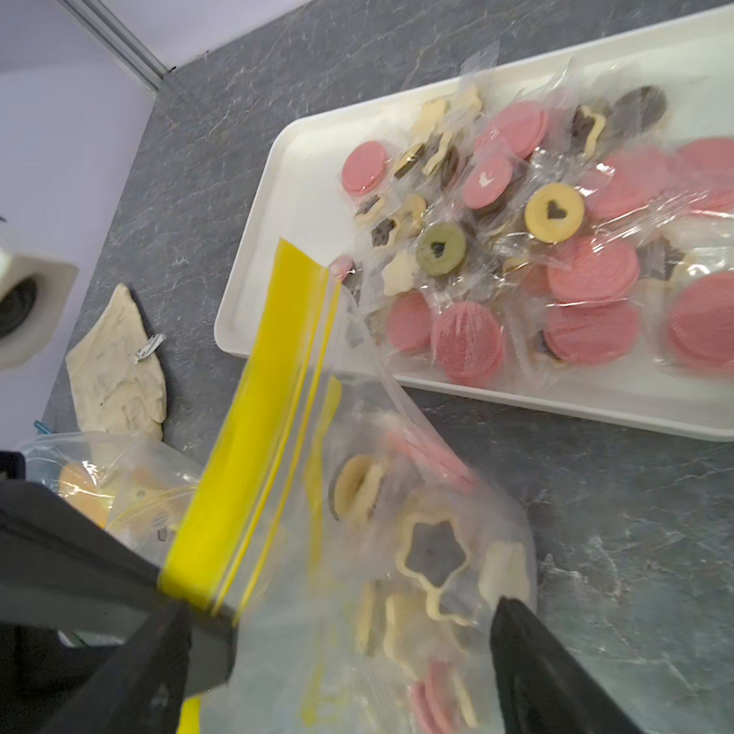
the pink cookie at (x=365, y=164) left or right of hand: Right.
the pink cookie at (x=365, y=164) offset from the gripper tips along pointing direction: 35.4 cm.
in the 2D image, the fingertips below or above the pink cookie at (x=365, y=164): Below.
